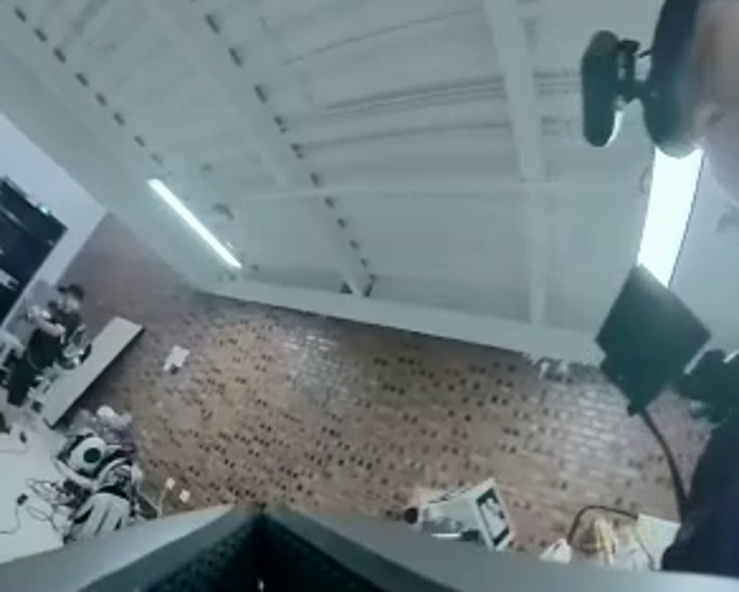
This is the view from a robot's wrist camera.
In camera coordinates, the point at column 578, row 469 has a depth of 224 cm.
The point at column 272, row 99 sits 219 cm from the camera.
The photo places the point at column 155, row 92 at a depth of 236 cm.
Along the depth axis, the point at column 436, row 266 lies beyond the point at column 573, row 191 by 119 cm.
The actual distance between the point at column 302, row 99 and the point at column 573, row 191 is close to 155 cm.
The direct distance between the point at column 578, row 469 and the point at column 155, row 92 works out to 383 cm.
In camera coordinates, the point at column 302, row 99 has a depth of 214 cm.
